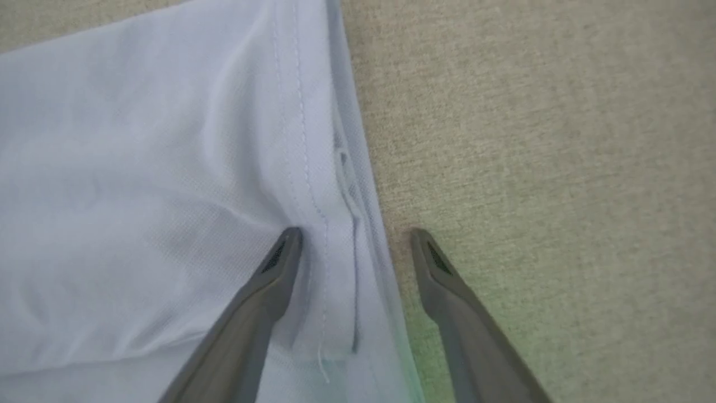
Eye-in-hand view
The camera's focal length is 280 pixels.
What's the camera's distance to the surface at (337, 325) (cm)? Roughly is fine. Return JSON.
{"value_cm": 10}
Say the depth of the surface at (650, 232). Use cm. Roughly is fine. Return JSON.
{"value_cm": 9}
Say whether the surface at (466, 342) is located less than 5 cm from the camera that shot this. Return JSON.
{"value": false}
Is the surface at (307, 245) less than 23 cm from the camera? Return JSON.
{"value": true}
What distance is the surface at (444, 176) from the camera at (cm)? Roughly is fine. Return JSON.
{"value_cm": 10}
Give the depth of the surface at (568, 43) relative to the camera. Use cm. Roughly is fine. Return JSON.
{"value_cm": 10}
Taking 20 cm as the threshold, is the surface at (648, 176) beyond it from the camera? Return JSON.
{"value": false}
